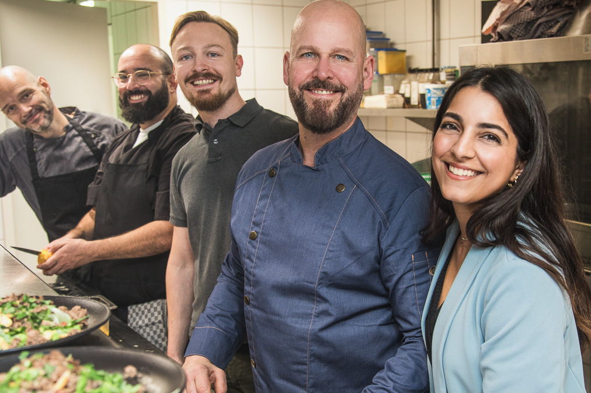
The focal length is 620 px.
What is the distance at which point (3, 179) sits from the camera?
120 inches

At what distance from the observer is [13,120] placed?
2882mm

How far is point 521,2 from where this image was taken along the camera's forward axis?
2.38 metres

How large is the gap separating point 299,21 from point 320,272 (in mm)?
602

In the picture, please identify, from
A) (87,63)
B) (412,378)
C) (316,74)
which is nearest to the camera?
(412,378)

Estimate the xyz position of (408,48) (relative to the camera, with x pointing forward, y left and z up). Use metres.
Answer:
(4.15, -0.75, 0.99)

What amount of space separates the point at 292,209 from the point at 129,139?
1.30m

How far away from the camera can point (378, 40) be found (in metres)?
4.18

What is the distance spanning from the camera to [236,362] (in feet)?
6.72

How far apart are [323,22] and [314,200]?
41 centimetres

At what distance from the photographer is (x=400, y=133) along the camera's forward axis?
13.7ft

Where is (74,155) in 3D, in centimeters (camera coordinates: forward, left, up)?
(300, 106, 19)

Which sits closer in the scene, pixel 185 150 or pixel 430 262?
pixel 430 262

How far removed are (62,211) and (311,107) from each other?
77.0 inches

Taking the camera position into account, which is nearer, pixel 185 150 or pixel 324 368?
pixel 324 368

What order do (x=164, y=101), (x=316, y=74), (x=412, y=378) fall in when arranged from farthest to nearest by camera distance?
(x=164, y=101) > (x=316, y=74) > (x=412, y=378)

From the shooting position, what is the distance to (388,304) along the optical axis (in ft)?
4.33

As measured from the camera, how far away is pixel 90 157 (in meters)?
3.01

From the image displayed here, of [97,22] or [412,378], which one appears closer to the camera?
[412,378]

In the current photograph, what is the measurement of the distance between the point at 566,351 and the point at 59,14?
4123 millimetres

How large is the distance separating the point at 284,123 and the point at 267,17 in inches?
111

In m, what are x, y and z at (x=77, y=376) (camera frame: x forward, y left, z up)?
(0.83, 0.29, -0.24)

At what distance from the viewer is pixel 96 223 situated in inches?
97.4
